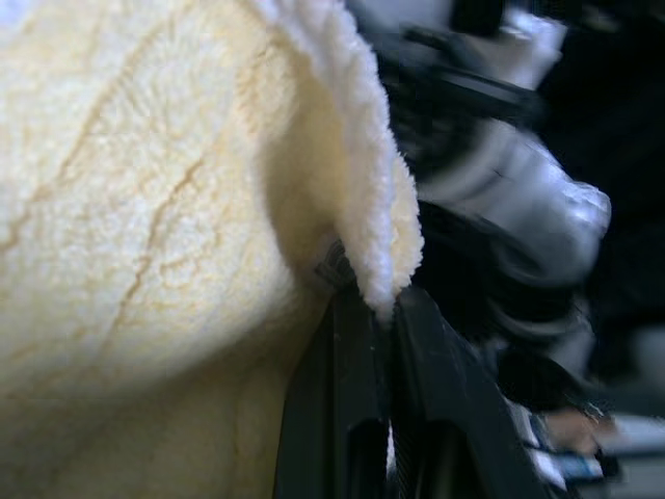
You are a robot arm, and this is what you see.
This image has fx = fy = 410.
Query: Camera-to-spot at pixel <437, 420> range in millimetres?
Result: 61
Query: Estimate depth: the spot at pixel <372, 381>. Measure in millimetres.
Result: 65
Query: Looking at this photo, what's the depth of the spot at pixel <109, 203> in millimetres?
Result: 60
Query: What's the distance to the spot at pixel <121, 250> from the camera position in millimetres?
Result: 62
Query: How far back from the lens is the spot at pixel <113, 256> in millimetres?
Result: 61
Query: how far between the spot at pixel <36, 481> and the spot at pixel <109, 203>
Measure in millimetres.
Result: 50
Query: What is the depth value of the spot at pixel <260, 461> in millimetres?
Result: 79
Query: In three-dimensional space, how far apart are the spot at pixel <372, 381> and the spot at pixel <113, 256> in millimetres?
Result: 44
